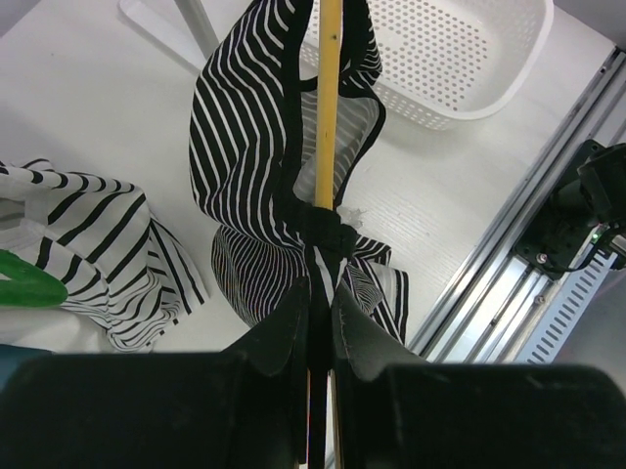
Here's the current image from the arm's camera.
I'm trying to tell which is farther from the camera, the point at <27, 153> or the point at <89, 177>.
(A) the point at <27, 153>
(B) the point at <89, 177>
A
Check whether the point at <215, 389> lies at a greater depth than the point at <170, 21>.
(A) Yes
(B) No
B
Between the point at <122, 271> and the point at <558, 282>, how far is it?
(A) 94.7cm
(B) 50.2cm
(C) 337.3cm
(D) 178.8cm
B
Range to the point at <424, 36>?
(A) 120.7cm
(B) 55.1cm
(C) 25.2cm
B
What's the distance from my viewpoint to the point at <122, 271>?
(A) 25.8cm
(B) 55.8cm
A
